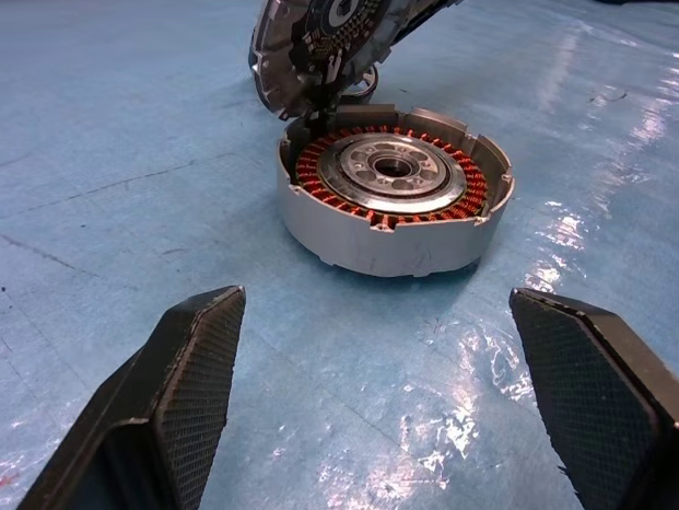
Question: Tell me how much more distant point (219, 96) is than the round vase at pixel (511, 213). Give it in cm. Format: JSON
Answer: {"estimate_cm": null}

Question: Find any housing. Give the pixel, then the depth in cm. Format: JSON
Answer: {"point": [390, 193], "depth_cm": 15.9}

Question: Please tell me the depth of point (647, 349) as seen from the camera. Give it in cm. Format: JSON
Answer: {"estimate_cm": 7.0}

Question: Would you say point (528, 317) sits under 7.6 cm away from the camera? Format: JSON
Answer: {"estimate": false}

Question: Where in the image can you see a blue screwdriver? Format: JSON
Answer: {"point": null}

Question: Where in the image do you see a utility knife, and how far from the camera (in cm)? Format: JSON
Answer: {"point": null, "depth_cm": null}

